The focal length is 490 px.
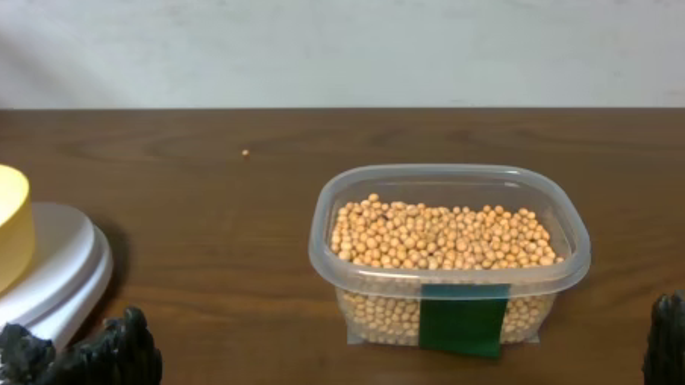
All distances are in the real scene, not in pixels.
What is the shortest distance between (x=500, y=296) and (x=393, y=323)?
6.6cm

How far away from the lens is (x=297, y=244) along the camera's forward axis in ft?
1.284

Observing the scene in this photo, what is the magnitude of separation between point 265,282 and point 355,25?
0.340m

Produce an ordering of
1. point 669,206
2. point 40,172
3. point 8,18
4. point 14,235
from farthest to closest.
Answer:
point 8,18 > point 40,172 > point 669,206 > point 14,235

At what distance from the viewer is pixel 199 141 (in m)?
0.554

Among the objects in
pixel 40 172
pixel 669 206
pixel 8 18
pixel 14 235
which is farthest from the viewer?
pixel 8 18

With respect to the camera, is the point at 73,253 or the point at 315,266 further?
the point at 73,253

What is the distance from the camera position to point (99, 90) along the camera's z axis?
63.2cm

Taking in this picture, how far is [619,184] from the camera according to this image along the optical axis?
444 millimetres

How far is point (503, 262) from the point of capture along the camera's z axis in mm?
284

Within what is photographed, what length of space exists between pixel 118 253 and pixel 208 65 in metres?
0.289

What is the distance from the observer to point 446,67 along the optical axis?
58.6 cm

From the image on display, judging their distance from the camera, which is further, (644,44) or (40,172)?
(644,44)

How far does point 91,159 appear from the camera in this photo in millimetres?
533

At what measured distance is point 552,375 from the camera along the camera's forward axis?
27.2 centimetres

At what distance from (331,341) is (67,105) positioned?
0.517m

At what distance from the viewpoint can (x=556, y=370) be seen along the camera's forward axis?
275 mm

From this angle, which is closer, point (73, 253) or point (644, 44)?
point (73, 253)

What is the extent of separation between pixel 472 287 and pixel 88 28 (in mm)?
551

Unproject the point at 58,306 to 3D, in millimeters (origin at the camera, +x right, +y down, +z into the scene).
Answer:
(-170, 69, 314)

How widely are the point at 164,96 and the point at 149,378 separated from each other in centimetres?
58.3

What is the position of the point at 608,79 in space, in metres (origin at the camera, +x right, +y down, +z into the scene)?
(0.332, -0.141, 0.580)

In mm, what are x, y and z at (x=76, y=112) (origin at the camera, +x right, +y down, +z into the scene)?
(-328, -99, 642)
